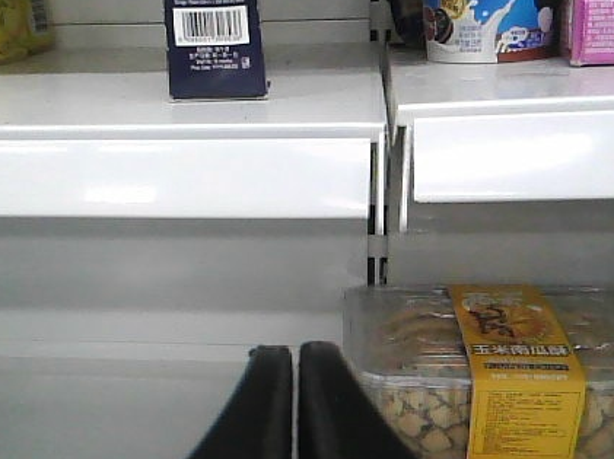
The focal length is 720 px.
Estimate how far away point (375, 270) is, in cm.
63.7
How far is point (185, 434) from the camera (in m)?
0.581
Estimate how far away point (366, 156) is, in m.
0.253
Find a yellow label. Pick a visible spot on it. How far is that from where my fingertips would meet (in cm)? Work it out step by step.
Where the fingertips would meet: at (291, 393), depth ≈ 12.0 cm
Yellow label: at (527, 372), depth ≈ 47.8 cm
Forward = object depth - fingertip depth = 47.8 - 12.0 = 35.8 cm
Right of the fingertips ≈ 15.6 cm
Down from the fingertips ≈ 7.5 cm
Distance = √(forward² + right² + down²) = √(35.8² + 15.6² + 7.5²) = 39.8 cm
